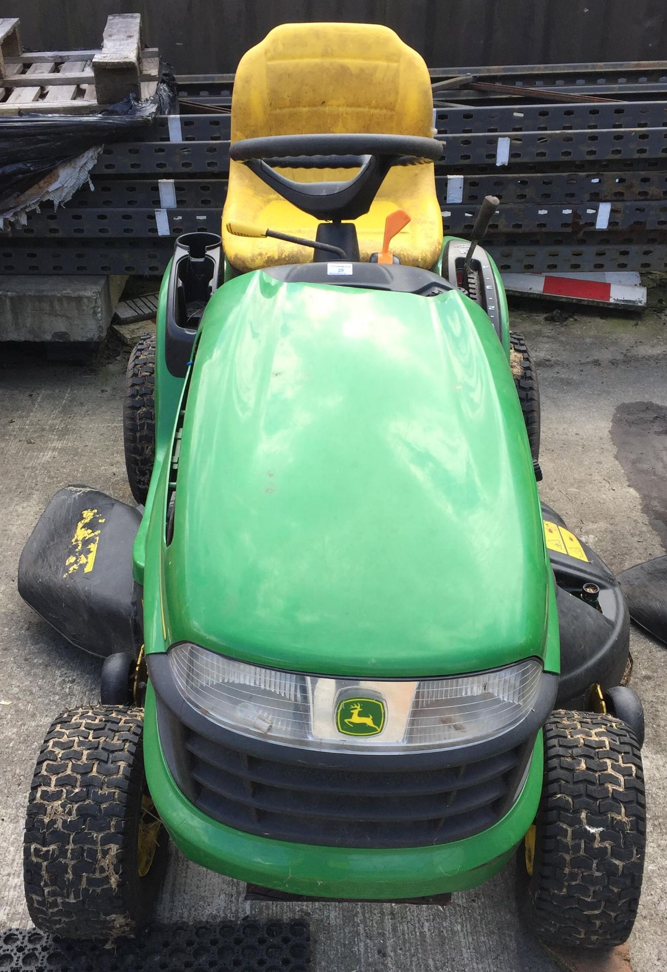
(1) What distance separates the black front bumper from the camera?
A) 6 feet B) 1 foot C) 3 feet D) 13 feet
Solution: A
(2) Looking at this photo, what's the depth of the clear headlight lens?
A) 10 feet B) 6 feet
Solution: B
(3) How far away from the viewer does the green mower hood sit?
A) 24 feet B) 6 feet C) 12 feet D) 48 feet
Solution: B
(4) What is the distance between the green mower hood at pixel (356, 488) and the clear headlight lens at pixel (353, 704), measured point to point? Round it.
Solution: 1 foot
(5) Which sits further from the lens, point (195, 716) or point (347, 281)?
A) point (347, 281) B) point (195, 716)
Solution: A
(6) Quick one: depth of point (563, 825)?
A) 7 feet B) 10 feet
Solution: A
(7) What's the z-distance of point (236, 655) from the camera?
A) 6 feet B) 3 feet
Solution: A
